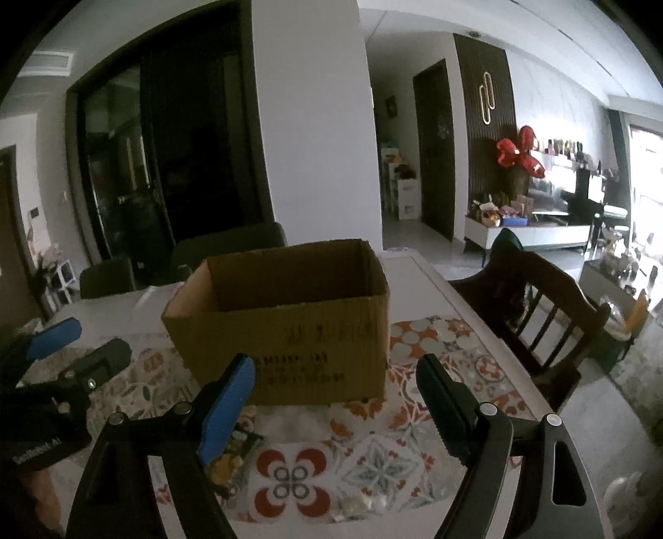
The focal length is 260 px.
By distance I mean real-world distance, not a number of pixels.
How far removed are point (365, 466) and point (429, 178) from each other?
327.7 centimetres

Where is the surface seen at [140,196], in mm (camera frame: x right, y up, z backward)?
(-1298, 593, -1254)

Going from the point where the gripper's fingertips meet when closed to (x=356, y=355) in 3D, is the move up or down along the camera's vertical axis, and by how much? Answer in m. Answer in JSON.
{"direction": "down", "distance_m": 0.032}

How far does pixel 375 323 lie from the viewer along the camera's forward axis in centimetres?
22.2

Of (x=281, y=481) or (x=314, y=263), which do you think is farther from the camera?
(x=314, y=263)

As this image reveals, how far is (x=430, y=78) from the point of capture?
206.7 centimetres

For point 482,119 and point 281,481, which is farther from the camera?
point 482,119

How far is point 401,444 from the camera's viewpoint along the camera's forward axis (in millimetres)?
228

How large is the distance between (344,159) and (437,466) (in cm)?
133.5

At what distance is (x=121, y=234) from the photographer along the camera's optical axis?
1347 mm

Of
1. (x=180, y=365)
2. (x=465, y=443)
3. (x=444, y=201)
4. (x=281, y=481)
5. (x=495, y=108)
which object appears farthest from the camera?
(x=444, y=201)

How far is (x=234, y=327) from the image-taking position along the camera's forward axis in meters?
0.219

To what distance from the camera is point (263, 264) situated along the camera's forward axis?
1.122 ft

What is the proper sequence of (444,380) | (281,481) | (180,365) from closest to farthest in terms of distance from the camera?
(444,380), (281,481), (180,365)

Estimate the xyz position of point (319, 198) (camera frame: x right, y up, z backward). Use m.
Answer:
(-0.088, 0.467, -1.316)

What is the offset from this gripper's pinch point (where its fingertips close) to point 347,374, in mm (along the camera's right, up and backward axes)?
(11, -56, -127)

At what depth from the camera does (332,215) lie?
4.493 ft

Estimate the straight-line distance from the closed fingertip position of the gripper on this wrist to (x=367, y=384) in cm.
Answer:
16.3

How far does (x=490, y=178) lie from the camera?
2.020 metres

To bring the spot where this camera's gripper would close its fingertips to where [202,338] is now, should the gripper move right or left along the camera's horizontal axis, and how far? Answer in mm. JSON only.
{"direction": "left", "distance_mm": 133}

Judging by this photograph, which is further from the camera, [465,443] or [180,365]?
[180,365]

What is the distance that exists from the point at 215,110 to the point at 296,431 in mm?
1638

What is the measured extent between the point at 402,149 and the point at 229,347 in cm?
397.5

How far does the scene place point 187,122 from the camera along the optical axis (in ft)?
3.664

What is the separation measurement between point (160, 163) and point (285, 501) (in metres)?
1.759

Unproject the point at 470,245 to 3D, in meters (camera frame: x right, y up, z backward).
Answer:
(1.325, 0.398, -2.255)

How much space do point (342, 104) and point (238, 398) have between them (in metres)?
1.395
